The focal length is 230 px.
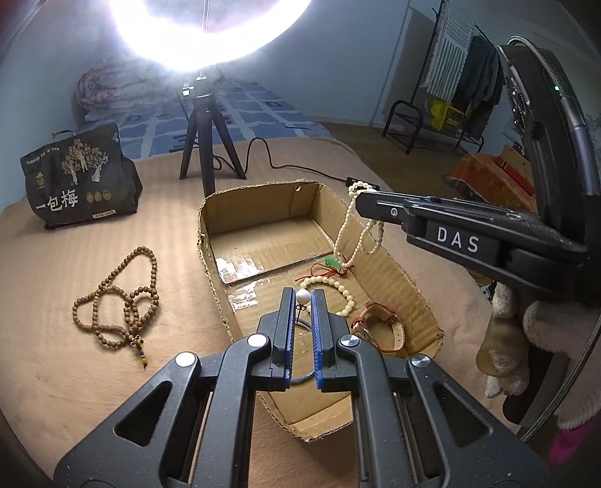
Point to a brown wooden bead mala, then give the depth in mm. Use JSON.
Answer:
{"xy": [120, 300], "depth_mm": 201}

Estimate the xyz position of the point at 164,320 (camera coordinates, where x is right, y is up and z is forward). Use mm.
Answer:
(-145, -88, 203)

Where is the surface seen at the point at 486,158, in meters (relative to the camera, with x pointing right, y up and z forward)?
(1.367, 0.578, 1.227)

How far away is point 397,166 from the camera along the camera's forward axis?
4.561ft

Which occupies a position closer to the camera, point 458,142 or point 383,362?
point 383,362

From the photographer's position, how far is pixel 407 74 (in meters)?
1.599

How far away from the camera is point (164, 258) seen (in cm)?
25.7

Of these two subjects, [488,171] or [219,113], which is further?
[488,171]

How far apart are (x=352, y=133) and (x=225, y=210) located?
1684mm

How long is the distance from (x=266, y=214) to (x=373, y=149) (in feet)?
4.774

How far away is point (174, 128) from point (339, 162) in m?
0.503

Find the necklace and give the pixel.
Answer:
(353, 229)

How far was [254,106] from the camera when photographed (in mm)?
807

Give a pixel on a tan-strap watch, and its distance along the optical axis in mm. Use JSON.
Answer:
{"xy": [391, 327], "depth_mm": 235}

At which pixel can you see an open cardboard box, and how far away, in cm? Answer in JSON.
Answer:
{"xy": [394, 270], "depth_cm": 23.4}

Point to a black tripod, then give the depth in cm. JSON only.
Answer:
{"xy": [205, 150], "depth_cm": 28.7}

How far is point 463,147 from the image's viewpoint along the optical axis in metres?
2.409

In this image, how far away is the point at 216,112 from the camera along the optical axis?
283 mm

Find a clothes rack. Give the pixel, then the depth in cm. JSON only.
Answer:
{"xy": [462, 86], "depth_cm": 138.5}

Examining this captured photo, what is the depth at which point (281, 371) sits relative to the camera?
69mm

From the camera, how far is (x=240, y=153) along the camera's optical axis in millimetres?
469

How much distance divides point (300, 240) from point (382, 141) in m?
1.745

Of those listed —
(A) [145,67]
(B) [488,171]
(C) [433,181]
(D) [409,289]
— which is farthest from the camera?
(C) [433,181]
